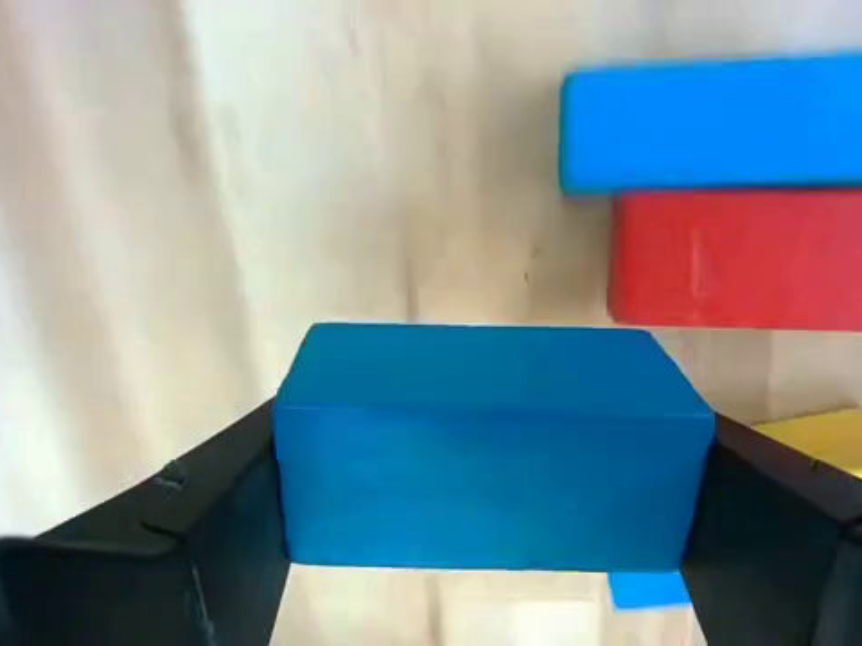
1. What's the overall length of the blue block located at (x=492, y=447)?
6.2 centimetres.
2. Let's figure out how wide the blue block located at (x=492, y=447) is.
3.9 centimetres.
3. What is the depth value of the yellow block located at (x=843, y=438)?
14.1 centimetres.
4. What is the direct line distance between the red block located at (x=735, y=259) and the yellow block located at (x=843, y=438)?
5.4 centimetres.
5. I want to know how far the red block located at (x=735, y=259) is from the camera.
13.1 centimetres.
